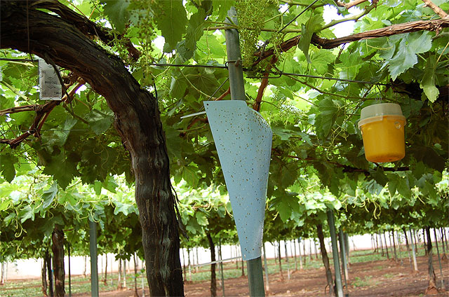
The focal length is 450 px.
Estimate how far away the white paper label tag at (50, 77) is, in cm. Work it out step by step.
Edges: (43, 59), (44, 100)
True size: about 16.7 cm
Apparent size = sqrt((44 - 43)^2 + (100 - 59)^2) = 41 px
Depth = focal length * true size / apparent size = 450 * 16.7 / 41 = 183.3 cm
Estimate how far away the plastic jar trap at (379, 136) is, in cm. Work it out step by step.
Edges: (382, 103), (382, 163)
True size: about 28.5 cm
Apparent size = 163 - 103 = 60 px
Depth = focal length * true size / apparent size = 450 * 28.5 / 60 = 213.8 cm
